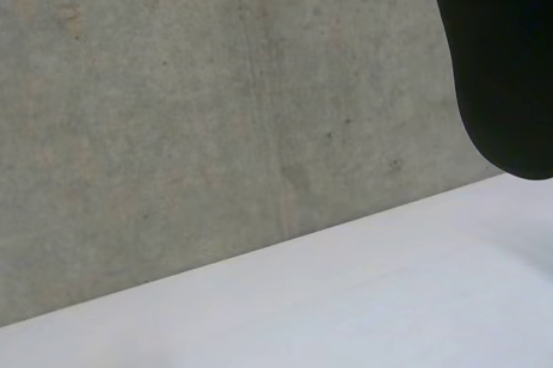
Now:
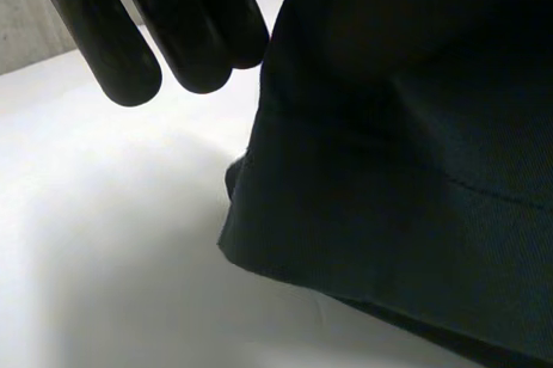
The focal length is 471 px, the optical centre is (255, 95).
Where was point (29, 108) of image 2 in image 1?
[287, 302]
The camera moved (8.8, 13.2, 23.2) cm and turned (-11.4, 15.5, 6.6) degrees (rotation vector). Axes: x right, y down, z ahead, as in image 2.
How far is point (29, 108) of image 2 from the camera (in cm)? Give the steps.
Same point in image 1: (287, 302)
Lens distortion: small
Without the rotation = (287, 302) rotated by (11.4, -15.5, -6.6) degrees = (178, 202)
Parallax in x = 178 - 29 = 149 px
Pixels from centre = 178 - 255 = -77 px
Depth = (focal length · move right - pixels from centre · move ahead) / parallax = (471 · 8.8 - (-77) · 23.2) / 149 = (4144.8 - (-1786.4)) / 149 = 5931.2 / 149 = 39.8 cm
